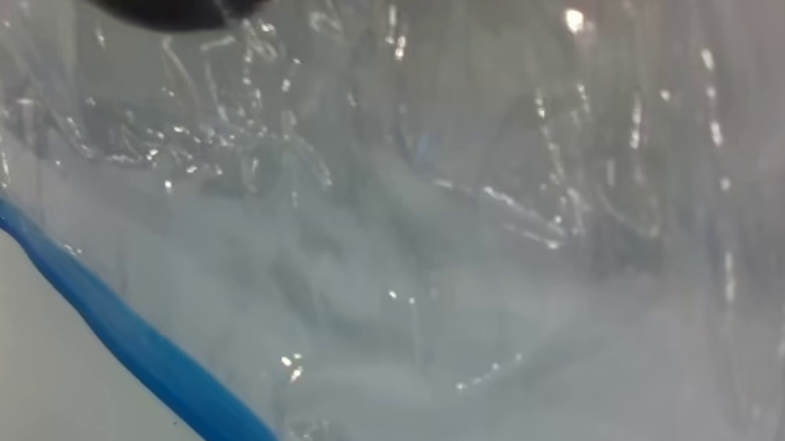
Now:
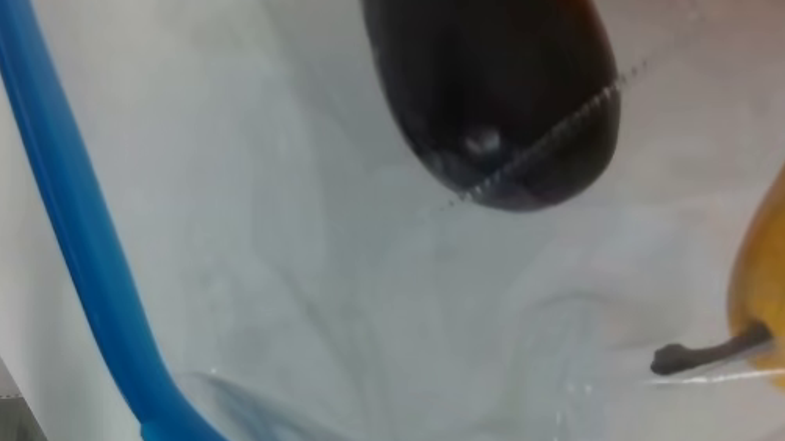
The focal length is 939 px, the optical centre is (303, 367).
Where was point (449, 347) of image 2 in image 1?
[151, 194]
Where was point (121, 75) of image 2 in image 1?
out of view
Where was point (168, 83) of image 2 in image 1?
out of view
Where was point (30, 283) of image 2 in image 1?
out of view
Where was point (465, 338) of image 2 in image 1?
[159, 179]
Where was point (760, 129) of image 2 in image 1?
out of view
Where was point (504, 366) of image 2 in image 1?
[197, 201]
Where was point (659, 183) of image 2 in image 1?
out of view
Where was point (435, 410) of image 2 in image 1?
[157, 271]
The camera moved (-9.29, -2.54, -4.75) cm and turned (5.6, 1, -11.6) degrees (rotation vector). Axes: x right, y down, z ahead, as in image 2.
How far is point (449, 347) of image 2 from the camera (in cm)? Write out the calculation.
Match in image 1: (151, 194)
Lens distortion: small
Corrected for the turn = (151, 194) rotated by (-5.6, -1, 11.6) degrees = (165, 258)
Parallax in x = 165 - 449 = -284 px
Pixels from centre = 165 - 303 = -138 px
Depth = (focal length * move right - pixels from centre * move ahead) / parallax = (939 * (-9.29) - (-138) * (-4.75)) / (-284) = (-8723.31 - 655.5) / (-284) = -9378.81 / (-284) = 33.0 cm
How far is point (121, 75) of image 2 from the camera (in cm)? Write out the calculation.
Match in image 1: out of view, so can't triangulate
Estimated depth ≈ 49.4 cm
